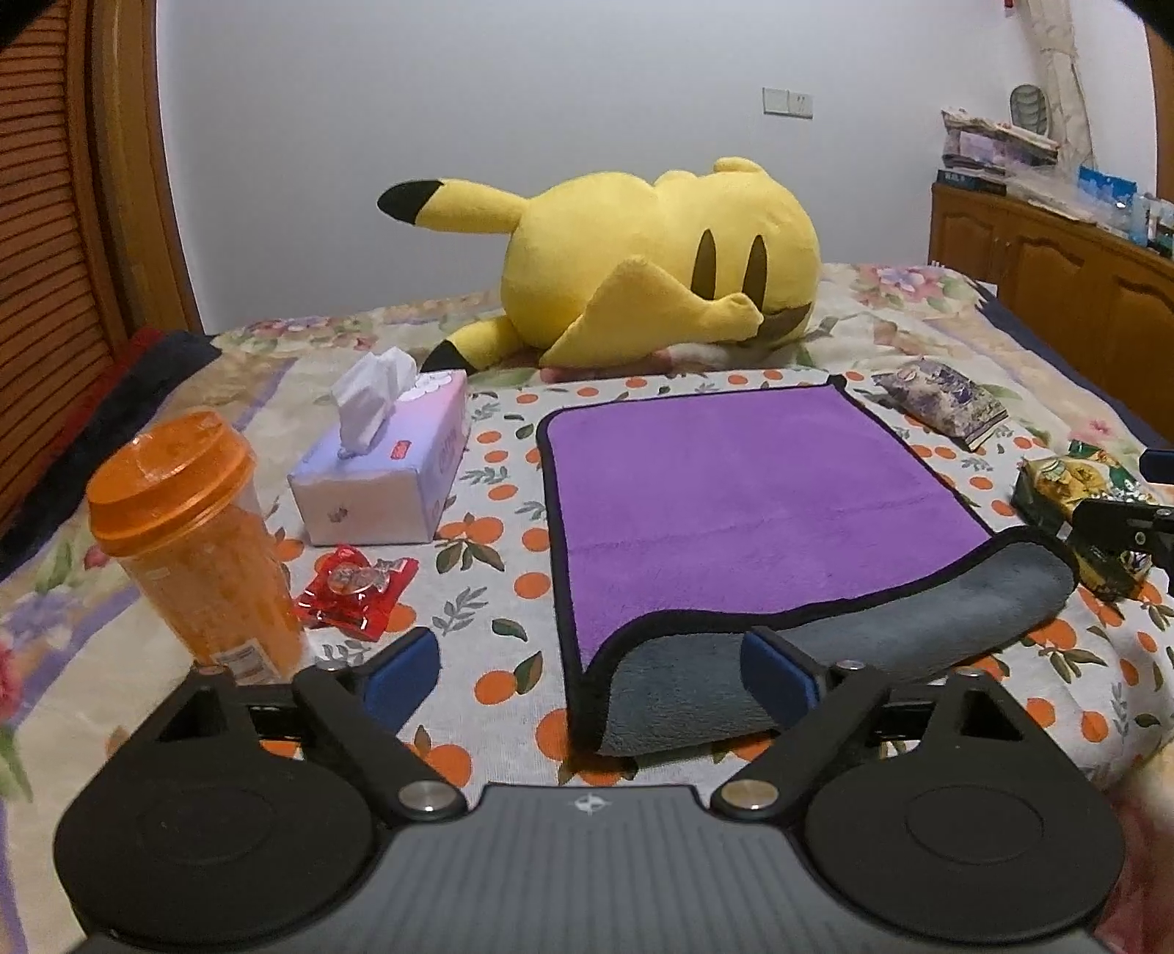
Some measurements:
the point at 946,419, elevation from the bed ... 0.018 m.
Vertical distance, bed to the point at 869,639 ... 0.020 m.
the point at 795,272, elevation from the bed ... 0.094 m.
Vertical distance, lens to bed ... 0.208 m.
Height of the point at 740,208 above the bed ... 0.165 m.
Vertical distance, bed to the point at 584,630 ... 0.000 m.
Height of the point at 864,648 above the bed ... 0.020 m.
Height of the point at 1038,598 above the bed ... 0.019 m.
